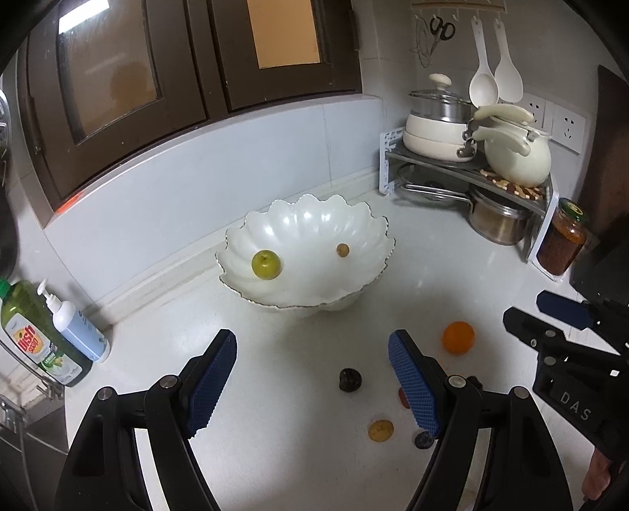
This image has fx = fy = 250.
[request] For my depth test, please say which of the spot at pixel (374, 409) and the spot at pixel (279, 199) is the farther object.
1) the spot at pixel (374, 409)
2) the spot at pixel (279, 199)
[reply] 2
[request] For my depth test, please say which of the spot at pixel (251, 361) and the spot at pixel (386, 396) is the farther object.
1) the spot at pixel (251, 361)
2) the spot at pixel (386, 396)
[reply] 1
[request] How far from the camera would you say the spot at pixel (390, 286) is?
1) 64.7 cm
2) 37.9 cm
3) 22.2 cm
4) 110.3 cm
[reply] 2
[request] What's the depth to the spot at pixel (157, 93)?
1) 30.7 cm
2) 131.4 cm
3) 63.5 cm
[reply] 1
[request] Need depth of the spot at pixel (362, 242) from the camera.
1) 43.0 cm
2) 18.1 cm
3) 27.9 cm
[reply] 1
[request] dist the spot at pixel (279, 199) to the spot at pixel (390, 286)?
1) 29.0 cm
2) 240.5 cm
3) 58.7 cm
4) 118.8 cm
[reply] 1
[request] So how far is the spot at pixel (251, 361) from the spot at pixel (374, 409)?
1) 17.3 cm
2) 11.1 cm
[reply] 1
